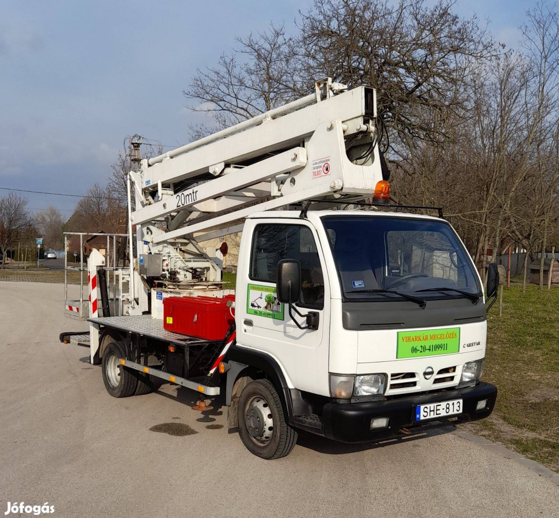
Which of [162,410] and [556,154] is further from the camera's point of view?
[556,154]

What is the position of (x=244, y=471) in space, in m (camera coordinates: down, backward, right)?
(1.81, -5.00, -0.30)

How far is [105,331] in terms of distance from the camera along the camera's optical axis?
788cm

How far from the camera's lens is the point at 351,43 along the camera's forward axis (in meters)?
13.8

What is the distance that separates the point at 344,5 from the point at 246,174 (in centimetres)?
958

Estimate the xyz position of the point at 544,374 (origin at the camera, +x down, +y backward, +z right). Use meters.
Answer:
(1.73, -8.80, 3.98)

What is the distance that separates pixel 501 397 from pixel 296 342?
404cm

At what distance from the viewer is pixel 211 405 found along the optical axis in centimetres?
714

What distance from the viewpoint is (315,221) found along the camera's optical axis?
16.2 ft

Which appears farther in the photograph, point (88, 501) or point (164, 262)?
point (164, 262)

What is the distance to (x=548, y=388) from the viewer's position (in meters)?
8.05

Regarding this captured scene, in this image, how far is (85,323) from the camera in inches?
601

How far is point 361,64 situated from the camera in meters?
14.2

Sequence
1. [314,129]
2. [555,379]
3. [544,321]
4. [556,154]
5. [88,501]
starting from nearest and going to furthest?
[88,501], [314,129], [555,379], [544,321], [556,154]

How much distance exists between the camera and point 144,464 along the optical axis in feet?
17.1

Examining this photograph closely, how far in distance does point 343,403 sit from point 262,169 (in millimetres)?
2837

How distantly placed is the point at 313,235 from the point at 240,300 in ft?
3.91

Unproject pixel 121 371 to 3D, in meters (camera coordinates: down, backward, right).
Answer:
(1.42, -7.43, -2.00)

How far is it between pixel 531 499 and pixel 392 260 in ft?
7.05

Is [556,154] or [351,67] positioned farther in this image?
[556,154]

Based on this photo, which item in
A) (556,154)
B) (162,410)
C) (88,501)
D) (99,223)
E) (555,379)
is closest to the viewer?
(88,501)

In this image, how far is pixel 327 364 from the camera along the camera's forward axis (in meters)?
4.57

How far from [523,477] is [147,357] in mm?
4257
